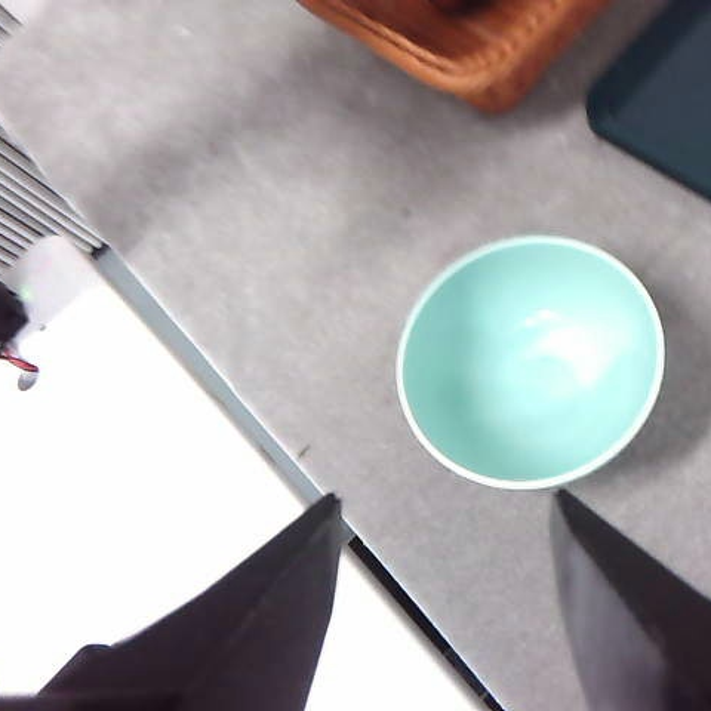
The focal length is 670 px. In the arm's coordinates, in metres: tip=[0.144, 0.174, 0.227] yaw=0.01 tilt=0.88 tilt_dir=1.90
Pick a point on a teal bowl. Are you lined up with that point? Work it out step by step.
Teal bowl: pixel (531, 348)
Spot straight below the gripper: (603, 613)
Gap right in the image ≈ -0.024 m
Gap up in the image ≈ 0.131 m
Image right, in the arm's axes = (cos(yaw), sin(yaw)) = (cos(0.01), sin(0.01)) = (1.000, 0.010)
Image up, in the arm's axes = (-sin(yaw), cos(yaw)) = (-0.010, 1.000)
Move = gap right × image right + gap up × image up = -0.024 × (1.000, 0.010) + 0.131 × (-0.010, 1.000) = (-0.025, 0.131) m
Target = tip + move = (0.144, 0.174) + (-0.025, 0.131) = (0.119, 0.305) m
Distance to move = √((-0.025)² + 0.131²) = 0.133 m
Lined up (within 0.02 m)? 0.133 ≥ 0.02, so no
